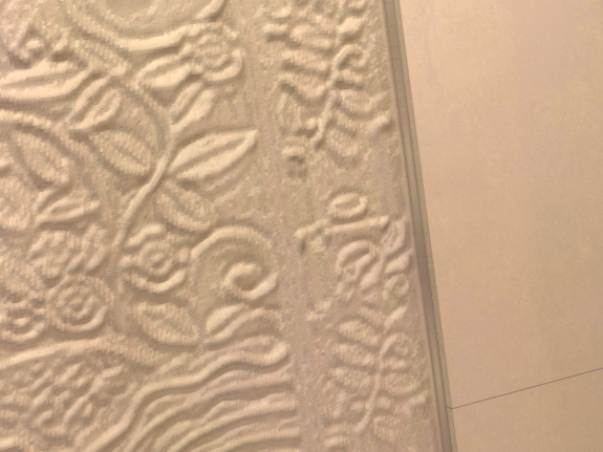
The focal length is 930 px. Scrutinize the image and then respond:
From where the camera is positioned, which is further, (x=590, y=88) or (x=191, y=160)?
(x=590, y=88)

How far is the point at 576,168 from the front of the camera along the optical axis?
56.9 inches

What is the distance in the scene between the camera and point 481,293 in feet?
4.54

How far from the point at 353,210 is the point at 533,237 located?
29 centimetres

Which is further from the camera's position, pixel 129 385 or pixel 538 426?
pixel 538 426

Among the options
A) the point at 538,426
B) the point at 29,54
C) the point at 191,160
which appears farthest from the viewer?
the point at 538,426

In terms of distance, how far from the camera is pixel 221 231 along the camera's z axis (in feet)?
4.12

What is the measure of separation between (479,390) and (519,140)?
38 cm

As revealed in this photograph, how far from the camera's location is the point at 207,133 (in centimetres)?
125

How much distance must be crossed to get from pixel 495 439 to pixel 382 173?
1.43 feet

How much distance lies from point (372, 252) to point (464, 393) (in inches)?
10.0

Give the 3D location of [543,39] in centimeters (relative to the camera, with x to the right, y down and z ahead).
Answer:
(36, -27, 142)

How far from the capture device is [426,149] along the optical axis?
134 centimetres

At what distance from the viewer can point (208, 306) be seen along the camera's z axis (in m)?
1.25

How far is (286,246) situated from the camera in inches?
50.8

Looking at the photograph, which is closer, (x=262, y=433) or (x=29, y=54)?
(x=29, y=54)

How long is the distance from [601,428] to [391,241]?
469 millimetres

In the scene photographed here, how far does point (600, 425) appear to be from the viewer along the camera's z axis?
4.84ft

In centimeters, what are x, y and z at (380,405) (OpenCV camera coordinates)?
(11, 26, 135)

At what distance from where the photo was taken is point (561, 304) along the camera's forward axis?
144 cm

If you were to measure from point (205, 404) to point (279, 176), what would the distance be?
1.07 feet

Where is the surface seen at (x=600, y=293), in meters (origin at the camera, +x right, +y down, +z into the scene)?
(0.46, 0.11, 1.47)

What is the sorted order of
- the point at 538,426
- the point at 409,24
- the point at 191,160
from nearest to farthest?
the point at 191,160, the point at 409,24, the point at 538,426
